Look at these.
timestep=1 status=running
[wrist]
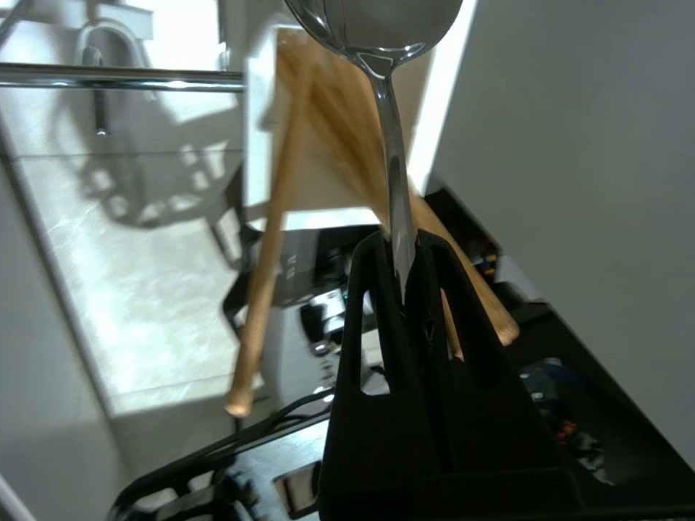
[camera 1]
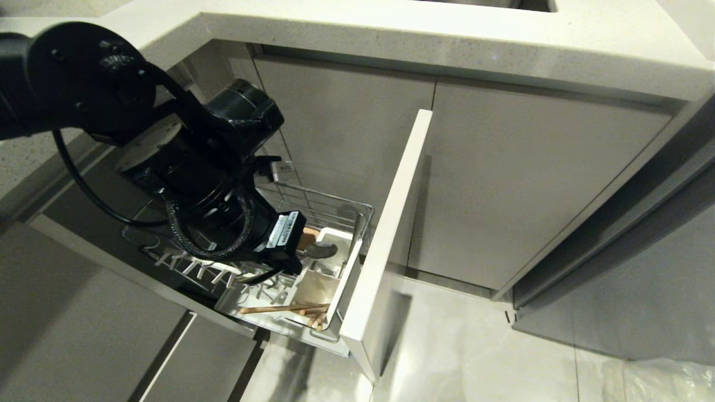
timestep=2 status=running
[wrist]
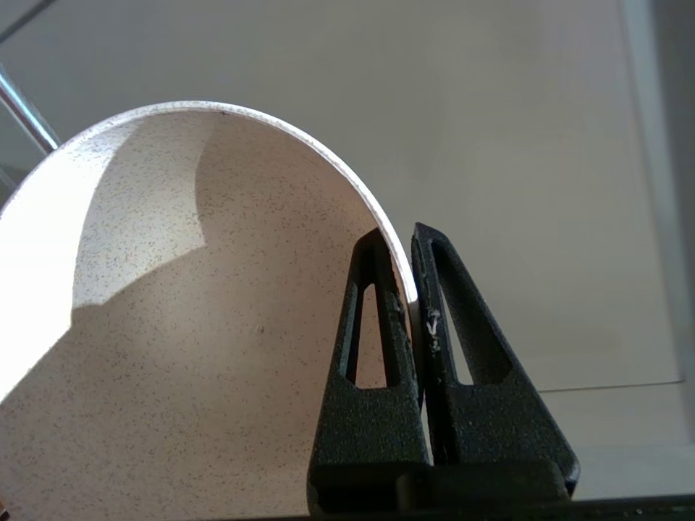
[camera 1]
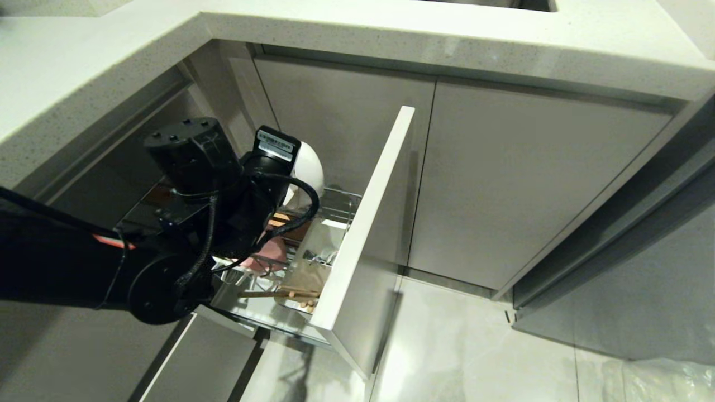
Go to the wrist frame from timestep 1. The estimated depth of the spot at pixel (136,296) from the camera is 94 cm.
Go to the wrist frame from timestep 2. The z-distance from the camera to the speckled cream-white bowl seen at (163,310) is 19 cm.
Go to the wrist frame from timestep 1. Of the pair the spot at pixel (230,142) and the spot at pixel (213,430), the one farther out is the spot at pixel (213,430).
